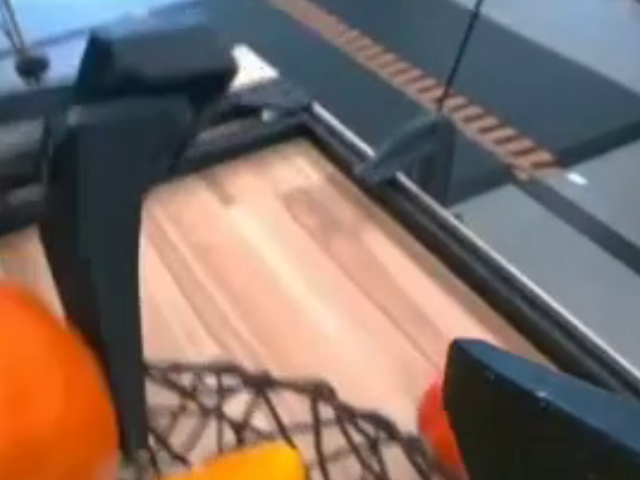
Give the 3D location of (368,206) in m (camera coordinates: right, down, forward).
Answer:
(0.035, -0.027, 0.649)

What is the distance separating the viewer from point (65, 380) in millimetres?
151

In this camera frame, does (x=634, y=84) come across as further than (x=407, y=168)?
Yes

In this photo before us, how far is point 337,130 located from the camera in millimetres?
698

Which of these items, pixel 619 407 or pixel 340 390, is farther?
pixel 340 390

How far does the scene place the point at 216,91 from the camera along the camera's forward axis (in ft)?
0.657

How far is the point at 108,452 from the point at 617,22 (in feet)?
9.775

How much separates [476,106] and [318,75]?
19.03 inches

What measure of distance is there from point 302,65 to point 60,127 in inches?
97.10

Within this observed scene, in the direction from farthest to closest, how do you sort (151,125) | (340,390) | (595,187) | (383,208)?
(595,187), (383,208), (340,390), (151,125)

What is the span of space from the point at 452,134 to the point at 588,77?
204.7cm

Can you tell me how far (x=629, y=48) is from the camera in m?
2.709

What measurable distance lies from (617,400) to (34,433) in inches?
3.90

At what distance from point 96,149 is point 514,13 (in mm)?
2925

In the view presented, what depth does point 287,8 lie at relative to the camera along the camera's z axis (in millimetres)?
2899

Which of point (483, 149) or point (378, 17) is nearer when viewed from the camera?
point (483, 149)

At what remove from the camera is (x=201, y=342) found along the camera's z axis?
0.526 metres

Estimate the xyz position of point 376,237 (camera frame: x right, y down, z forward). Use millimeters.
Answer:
(39, -2, 619)

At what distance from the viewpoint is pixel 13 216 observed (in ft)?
1.953

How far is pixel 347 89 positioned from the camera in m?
2.466

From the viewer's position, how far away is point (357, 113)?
235.8 centimetres

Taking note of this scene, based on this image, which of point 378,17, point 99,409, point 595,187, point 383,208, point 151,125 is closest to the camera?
point 99,409

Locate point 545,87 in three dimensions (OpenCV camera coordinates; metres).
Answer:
(0.649, -0.457, 2.516)
